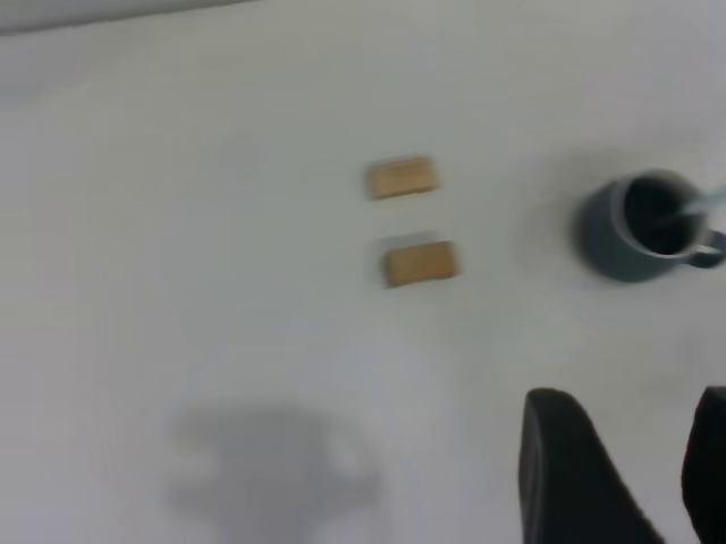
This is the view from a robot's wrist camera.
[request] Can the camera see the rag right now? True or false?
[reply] false
